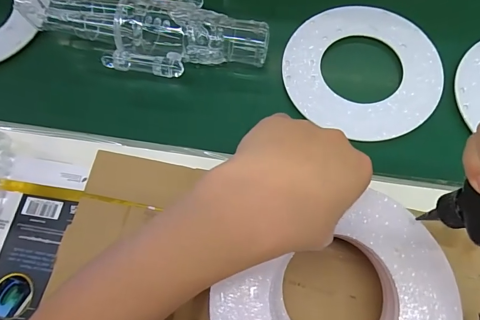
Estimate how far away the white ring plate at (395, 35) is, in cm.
43.7
